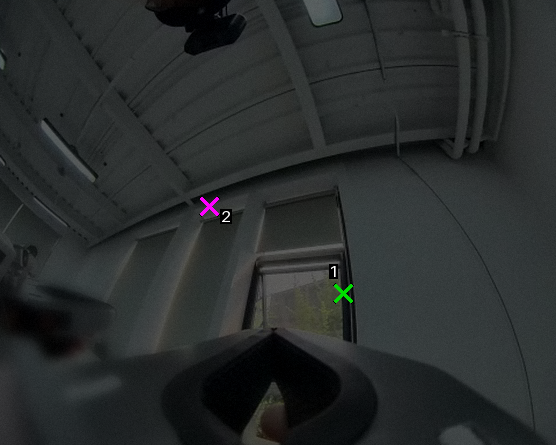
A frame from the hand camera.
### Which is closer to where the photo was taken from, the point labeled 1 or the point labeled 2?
point labeled 1

